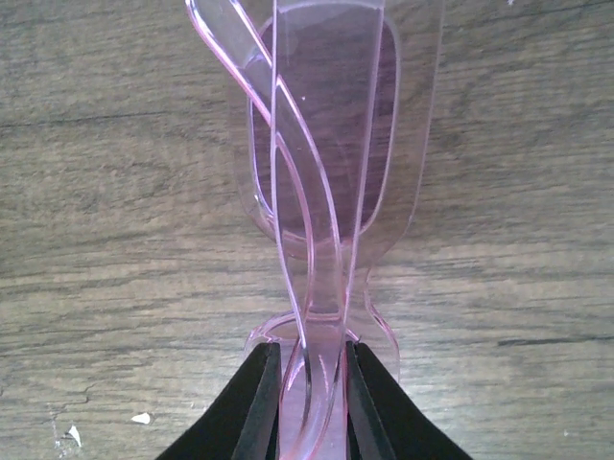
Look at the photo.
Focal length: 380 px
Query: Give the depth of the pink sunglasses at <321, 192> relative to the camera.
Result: ~13.2cm
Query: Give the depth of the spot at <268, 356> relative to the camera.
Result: ~8.4cm
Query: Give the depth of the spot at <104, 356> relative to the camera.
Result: ~16.4cm
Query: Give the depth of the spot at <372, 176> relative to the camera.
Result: ~13.3cm
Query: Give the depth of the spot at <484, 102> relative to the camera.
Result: ~12.7cm
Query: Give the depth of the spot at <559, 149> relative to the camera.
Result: ~12.5cm
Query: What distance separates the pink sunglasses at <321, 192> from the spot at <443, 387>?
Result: ~8.8cm
